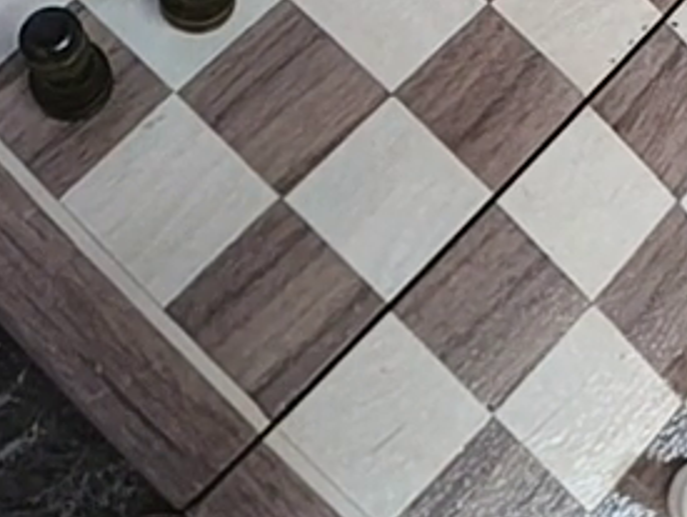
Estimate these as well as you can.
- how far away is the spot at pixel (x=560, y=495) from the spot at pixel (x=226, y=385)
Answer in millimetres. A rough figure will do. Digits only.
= 69
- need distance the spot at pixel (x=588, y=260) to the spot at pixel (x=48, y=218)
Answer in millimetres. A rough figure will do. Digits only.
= 106
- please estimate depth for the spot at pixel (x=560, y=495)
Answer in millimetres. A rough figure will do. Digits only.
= 162
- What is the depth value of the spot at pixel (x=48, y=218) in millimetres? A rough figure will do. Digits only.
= 156
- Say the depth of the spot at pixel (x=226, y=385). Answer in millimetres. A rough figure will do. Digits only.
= 156
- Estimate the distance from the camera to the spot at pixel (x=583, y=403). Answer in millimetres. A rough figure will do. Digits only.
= 165
